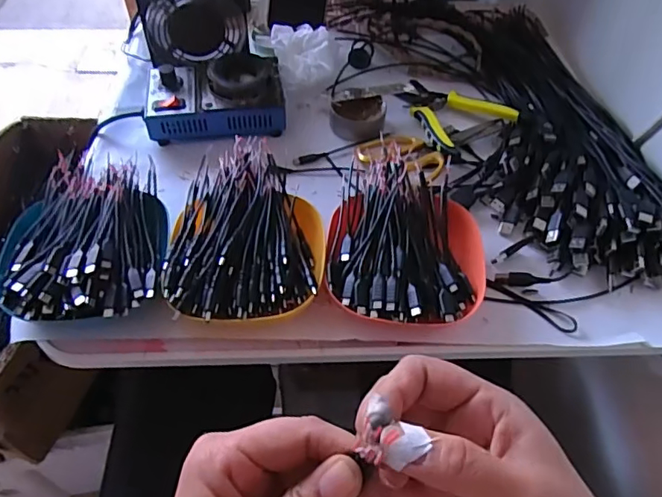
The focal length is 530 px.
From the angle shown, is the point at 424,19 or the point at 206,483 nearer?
the point at 206,483

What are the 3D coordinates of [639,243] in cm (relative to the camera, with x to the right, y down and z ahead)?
(27.6, -0.4, 47.4)

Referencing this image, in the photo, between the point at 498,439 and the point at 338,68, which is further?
the point at 338,68

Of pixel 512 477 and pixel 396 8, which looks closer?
pixel 512 477

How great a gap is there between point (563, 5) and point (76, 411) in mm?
850

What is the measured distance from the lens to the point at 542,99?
61.4 cm

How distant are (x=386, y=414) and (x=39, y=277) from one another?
323mm

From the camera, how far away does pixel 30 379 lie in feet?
1.855

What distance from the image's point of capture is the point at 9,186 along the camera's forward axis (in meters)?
0.821

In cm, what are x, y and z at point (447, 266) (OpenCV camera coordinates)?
(10.0, 1.6, 45.5)

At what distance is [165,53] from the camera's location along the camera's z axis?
63.0 cm

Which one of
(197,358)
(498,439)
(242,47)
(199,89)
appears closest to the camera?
(498,439)

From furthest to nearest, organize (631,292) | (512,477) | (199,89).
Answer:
(199,89)
(631,292)
(512,477)

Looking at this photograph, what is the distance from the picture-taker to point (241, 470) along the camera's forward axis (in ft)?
0.703

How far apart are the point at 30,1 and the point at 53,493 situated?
1610mm

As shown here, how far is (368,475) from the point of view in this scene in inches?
8.34

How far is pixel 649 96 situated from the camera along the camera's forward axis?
552mm

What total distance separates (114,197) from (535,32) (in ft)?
1.950

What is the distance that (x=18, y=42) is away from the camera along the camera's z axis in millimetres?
1592

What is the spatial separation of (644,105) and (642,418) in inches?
13.27

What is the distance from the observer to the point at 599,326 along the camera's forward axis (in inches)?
17.98

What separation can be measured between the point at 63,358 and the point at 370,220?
28.5 centimetres

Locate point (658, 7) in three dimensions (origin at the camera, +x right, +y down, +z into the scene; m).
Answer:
(0.328, -0.241, 0.530)
